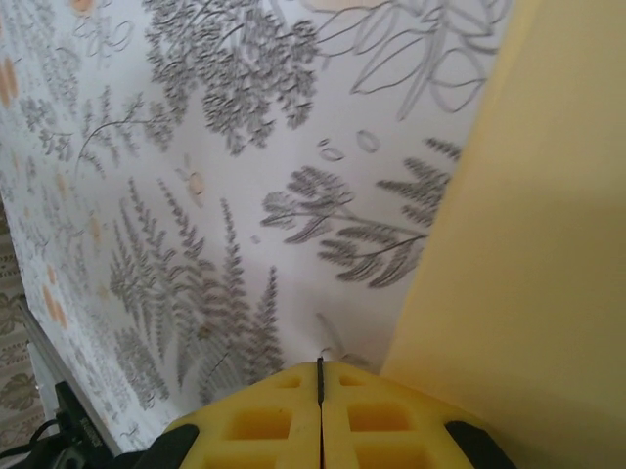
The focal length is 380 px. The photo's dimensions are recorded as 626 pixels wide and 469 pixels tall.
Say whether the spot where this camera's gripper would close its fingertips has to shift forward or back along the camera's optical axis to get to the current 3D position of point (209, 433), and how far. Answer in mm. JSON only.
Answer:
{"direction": "back", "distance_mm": 34}

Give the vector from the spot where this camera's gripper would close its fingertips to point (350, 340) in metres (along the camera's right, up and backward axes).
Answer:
(0.007, 0.009, -0.001)

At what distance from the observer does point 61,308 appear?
0.342 meters

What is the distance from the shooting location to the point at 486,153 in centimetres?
6.3

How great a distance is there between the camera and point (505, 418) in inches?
2.78

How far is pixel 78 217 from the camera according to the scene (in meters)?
0.237

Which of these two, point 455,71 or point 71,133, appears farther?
point 71,133

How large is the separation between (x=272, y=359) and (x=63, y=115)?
0.632 ft

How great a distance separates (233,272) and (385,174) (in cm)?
6.8

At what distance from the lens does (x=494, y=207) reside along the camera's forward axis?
0.210ft

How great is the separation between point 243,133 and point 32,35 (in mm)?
203

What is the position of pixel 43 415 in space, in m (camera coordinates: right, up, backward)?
(-0.458, -0.305, -0.634)

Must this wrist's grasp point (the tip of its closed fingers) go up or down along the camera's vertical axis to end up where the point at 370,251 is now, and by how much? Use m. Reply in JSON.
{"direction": "up", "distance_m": 0.032}

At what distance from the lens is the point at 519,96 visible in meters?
0.058

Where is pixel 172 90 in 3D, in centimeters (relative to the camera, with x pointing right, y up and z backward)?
(-4.8, 4.8, -12.7)

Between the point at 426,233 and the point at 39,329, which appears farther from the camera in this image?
the point at 39,329

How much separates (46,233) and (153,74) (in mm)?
252

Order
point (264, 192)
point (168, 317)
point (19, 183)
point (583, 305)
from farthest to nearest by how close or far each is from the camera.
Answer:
point (19, 183)
point (168, 317)
point (264, 192)
point (583, 305)

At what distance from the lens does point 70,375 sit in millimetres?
388

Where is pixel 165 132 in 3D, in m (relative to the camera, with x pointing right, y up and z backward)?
(-0.054, 0.037, -0.136)

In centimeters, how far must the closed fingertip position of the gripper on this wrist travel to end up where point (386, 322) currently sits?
2.3

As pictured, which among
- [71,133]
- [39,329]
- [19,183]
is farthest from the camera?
[39,329]

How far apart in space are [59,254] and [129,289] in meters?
0.146

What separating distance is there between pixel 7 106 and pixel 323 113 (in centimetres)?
35.1

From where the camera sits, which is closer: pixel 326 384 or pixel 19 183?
pixel 326 384

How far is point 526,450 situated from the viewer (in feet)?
0.227

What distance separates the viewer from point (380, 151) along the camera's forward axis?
0.252 ft
